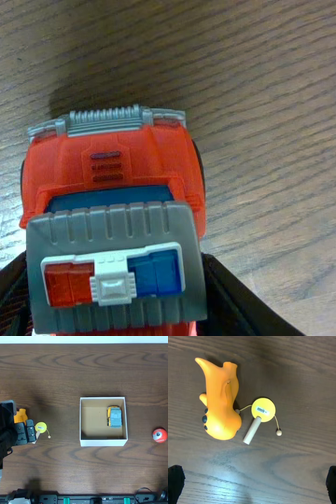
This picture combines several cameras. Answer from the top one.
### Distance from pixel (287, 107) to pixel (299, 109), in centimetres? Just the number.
0.5

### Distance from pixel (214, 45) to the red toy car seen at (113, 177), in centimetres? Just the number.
7.3

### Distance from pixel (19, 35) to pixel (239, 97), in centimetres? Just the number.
9.1

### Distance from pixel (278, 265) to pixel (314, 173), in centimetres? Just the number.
4.6

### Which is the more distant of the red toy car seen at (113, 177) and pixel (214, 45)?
pixel (214, 45)

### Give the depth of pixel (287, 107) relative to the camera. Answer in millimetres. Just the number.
135

